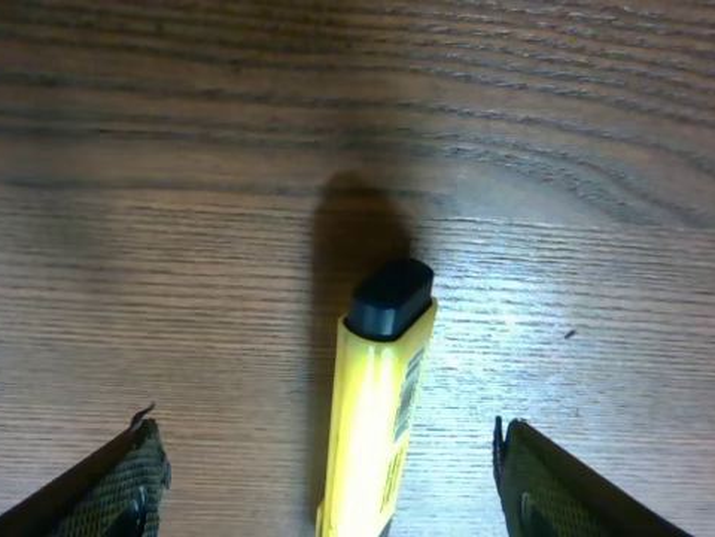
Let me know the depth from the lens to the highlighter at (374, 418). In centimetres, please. 10.4 centimetres
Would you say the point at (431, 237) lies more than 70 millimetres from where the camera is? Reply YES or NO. YES
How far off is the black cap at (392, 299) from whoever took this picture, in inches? 3.8 inches
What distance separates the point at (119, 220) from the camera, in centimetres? 10.3 centimetres
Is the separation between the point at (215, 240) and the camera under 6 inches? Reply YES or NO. YES
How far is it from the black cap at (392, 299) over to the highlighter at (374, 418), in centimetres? 2.7 centimetres
